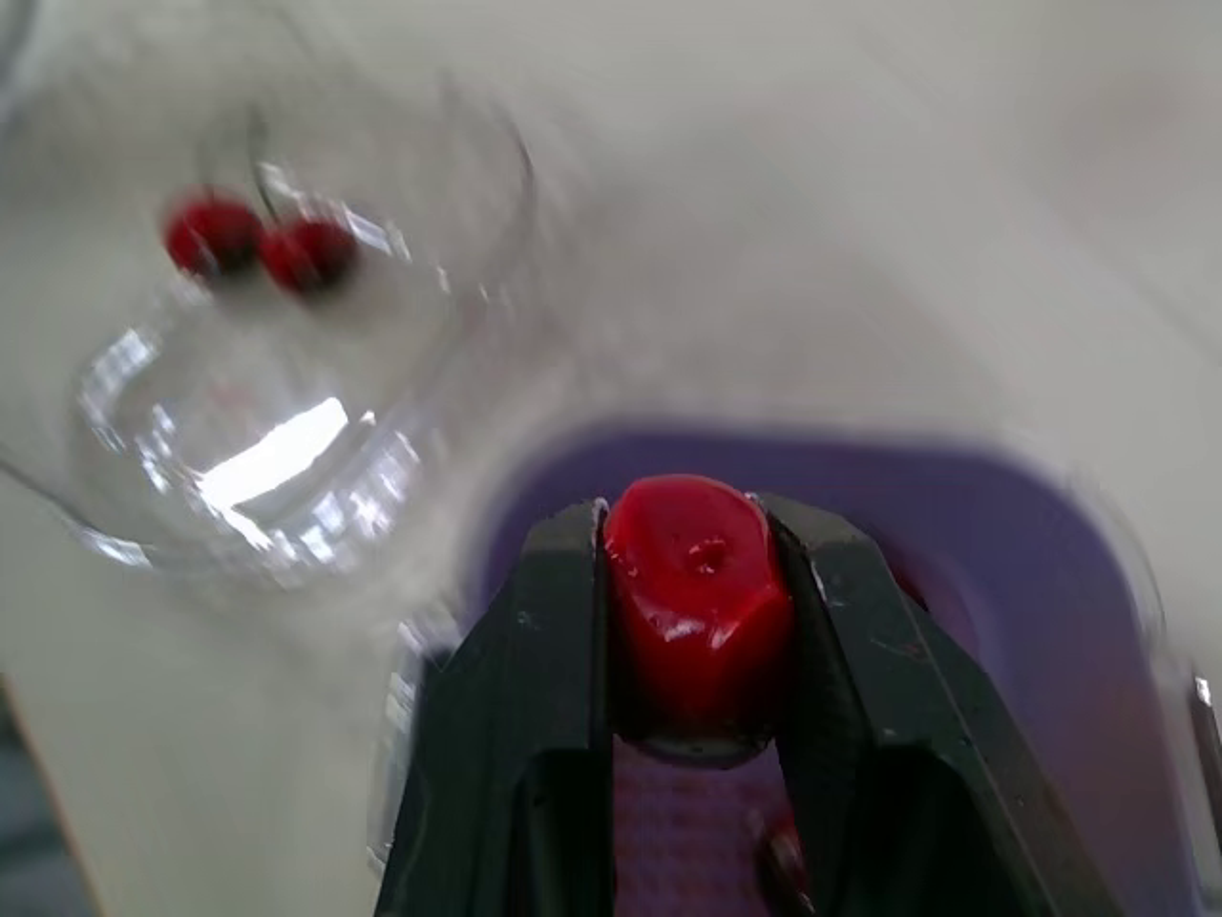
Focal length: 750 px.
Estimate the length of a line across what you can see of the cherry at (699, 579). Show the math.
True span ≈ 3.1 cm
Edges: (694, 477), (709, 765)
Apparent span = √((709 - 694)² + (765 - 477)²) = 288 px
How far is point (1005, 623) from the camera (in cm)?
18.7
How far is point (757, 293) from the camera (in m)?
0.266
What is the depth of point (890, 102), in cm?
30.2
